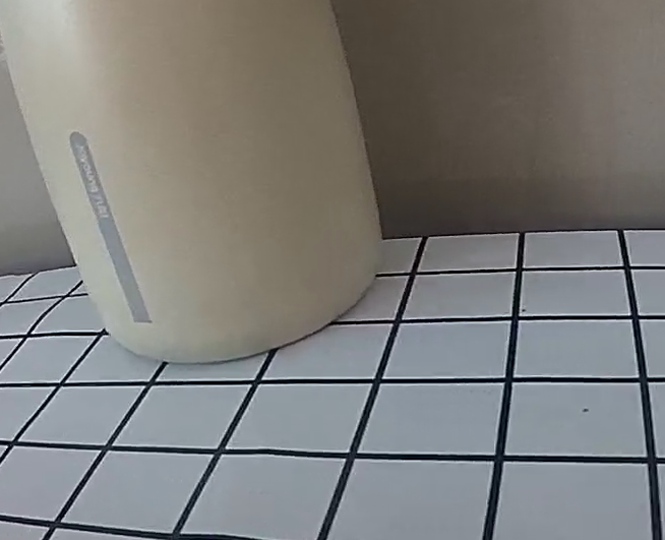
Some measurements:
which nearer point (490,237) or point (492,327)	point (492,327)
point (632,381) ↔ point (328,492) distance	111 millimetres
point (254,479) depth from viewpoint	239 millimetres
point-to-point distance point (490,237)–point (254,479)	180 millimetres
